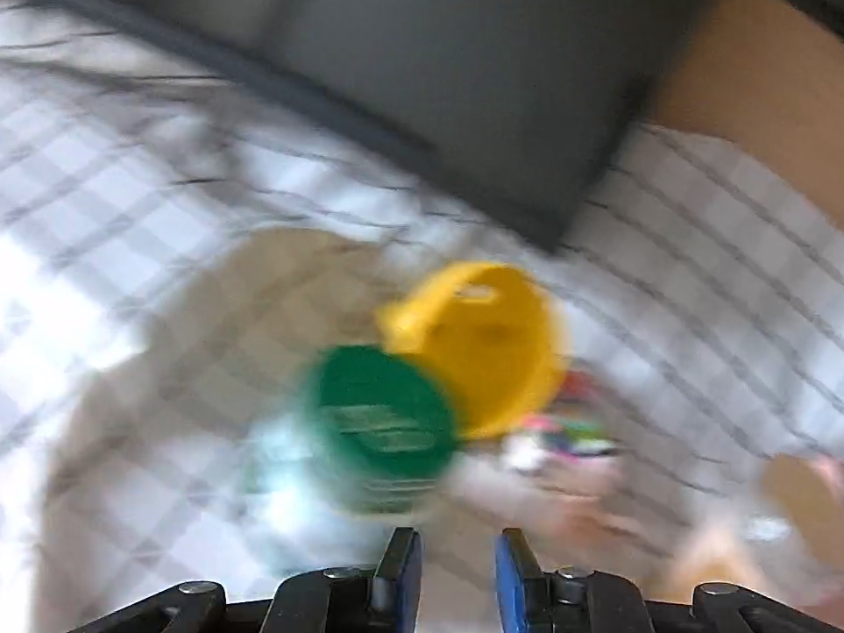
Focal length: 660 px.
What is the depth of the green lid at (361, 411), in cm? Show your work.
Real size ≈ 6.0 cm
Opposite edges: (302, 408), (453, 417)
Size in pixels = √((453 - 302)² + (417 - 408)²) = 151 px
Depth = focal length · real size / size in pixels = 660 · 6.0 / 151 = 26.2 cm
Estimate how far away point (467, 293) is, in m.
0.344
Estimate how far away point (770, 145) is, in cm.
42.3
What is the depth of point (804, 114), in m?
0.400
